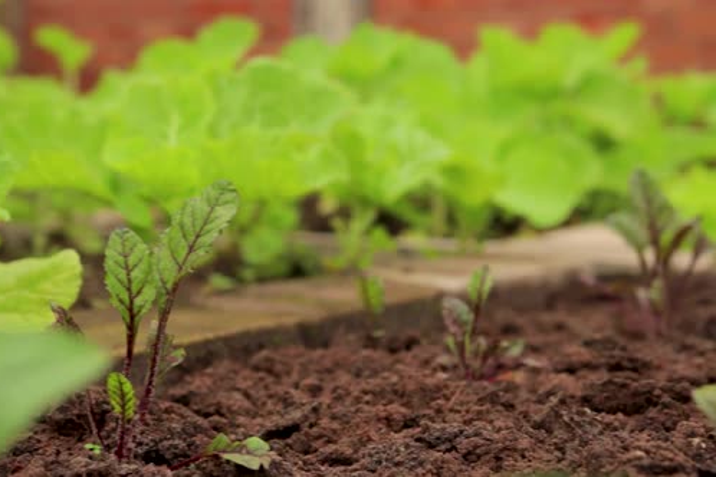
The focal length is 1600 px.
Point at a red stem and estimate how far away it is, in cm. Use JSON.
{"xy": [157, 352], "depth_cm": 66.3}
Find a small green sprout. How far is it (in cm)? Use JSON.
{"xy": [155, 290], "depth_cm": 65.6}
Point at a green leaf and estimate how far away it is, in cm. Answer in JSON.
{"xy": [9, 292], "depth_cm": 76.3}
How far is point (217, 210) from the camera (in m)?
0.653
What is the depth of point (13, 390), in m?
0.457
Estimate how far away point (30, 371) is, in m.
0.457
